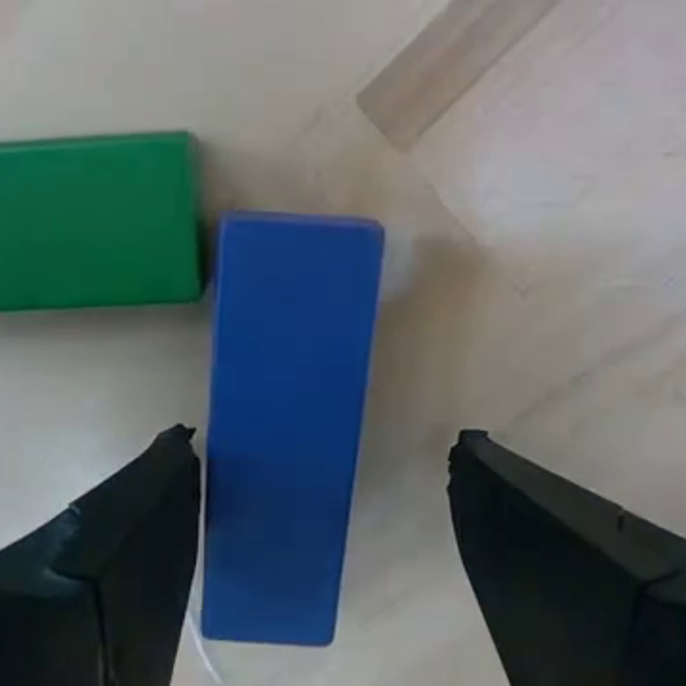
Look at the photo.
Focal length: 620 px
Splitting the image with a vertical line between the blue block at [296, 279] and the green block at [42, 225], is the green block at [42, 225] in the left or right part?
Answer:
Left
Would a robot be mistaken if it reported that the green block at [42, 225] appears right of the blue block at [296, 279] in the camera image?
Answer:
Yes
